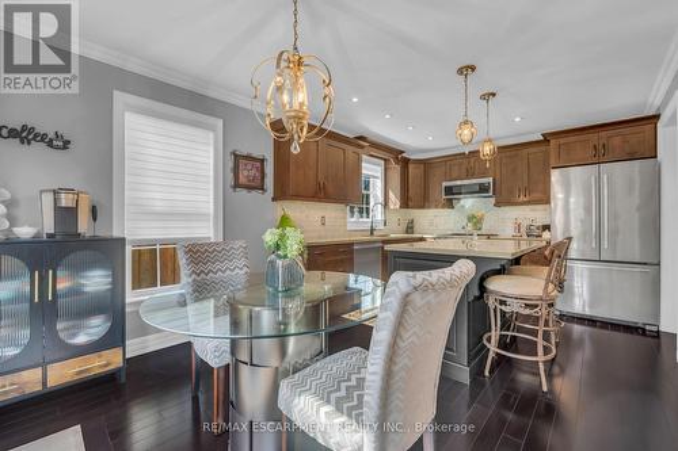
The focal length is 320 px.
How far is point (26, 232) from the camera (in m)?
2.109
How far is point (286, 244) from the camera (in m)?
1.704
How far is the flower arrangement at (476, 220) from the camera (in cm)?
318.8
